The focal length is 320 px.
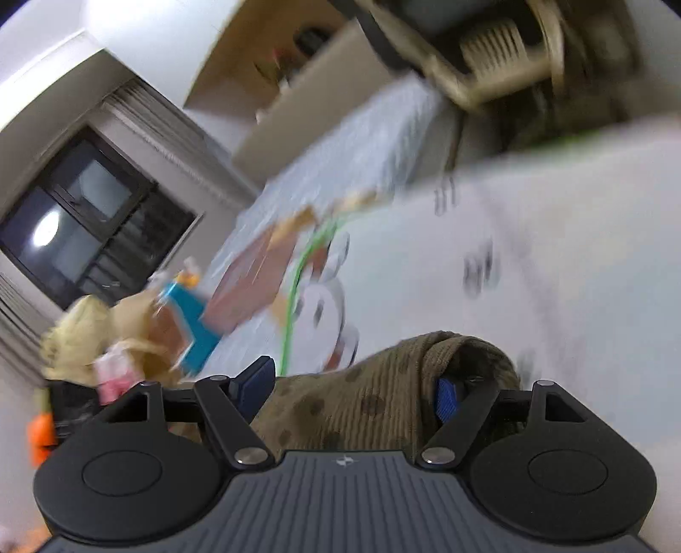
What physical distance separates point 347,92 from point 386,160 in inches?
35.71

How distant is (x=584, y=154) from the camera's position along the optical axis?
18.2cm

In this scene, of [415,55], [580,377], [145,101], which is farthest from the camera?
[145,101]

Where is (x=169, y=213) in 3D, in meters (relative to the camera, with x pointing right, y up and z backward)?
(-1.552, 0.661, -2.430)

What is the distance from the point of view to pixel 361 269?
0.344 m

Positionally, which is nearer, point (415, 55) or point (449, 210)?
point (449, 210)

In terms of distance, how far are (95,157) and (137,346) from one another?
2544 mm

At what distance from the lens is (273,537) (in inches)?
1.44

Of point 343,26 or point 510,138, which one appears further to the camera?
point 343,26

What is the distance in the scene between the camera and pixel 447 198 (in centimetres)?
28.7

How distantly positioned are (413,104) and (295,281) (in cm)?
61.4

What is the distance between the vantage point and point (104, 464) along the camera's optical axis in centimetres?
4.3

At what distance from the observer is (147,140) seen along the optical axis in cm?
222.2

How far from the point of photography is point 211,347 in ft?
2.145

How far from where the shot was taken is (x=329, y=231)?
478mm

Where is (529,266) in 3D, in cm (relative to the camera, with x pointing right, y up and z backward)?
(12.6, 1.5, -19.1)

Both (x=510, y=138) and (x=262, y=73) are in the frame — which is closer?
(x=510, y=138)

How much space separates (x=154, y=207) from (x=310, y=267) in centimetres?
259.8

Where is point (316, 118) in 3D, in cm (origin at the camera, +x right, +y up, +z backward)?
(-15.0, 85.6, -142.6)

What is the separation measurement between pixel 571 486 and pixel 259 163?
2.087 m

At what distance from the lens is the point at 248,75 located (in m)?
1.832

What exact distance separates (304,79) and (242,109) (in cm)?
95.8

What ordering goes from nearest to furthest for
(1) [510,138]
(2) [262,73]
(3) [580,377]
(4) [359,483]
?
(4) [359,483] < (3) [580,377] < (1) [510,138] < (2) [262,73]
